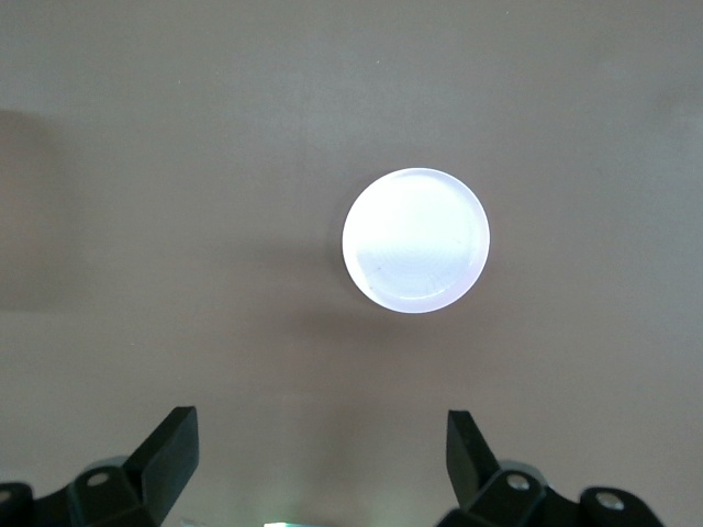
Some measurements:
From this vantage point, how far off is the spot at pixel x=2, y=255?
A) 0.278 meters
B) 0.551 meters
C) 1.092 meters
B

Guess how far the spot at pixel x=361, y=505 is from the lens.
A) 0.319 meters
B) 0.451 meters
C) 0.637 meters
C

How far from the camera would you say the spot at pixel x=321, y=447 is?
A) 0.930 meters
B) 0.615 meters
B

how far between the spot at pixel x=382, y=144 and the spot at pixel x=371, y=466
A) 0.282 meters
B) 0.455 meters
B

